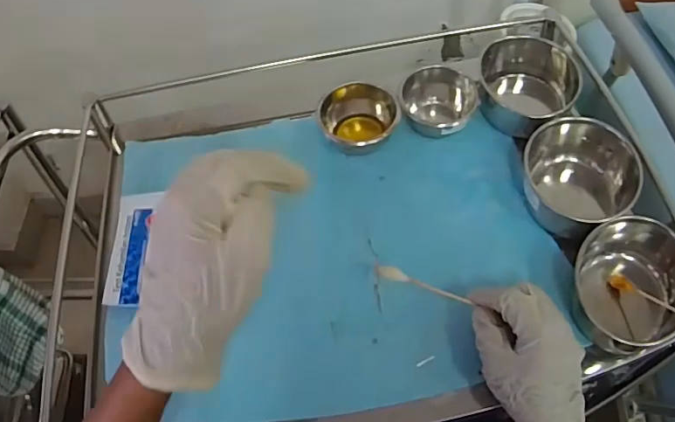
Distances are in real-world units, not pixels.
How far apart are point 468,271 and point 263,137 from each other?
26.2cm

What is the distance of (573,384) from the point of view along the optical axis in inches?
15.55

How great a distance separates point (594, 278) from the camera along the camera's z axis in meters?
0.46

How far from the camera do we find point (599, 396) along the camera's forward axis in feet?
2.08

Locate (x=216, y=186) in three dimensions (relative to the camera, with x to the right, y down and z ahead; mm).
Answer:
(-67, -13, 291)

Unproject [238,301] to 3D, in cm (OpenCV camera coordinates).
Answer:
(-5.1, 4.9, 27.9)

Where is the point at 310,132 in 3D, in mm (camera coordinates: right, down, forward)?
(-30, -85, 575)

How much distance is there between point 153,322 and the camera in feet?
0.94

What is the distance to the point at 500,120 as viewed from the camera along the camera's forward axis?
55.5 cm

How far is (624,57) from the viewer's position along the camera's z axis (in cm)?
61.9

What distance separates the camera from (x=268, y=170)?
31.1 cm

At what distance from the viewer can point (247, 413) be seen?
422 mm

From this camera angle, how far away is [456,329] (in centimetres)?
45.9

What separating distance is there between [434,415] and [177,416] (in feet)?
0.70
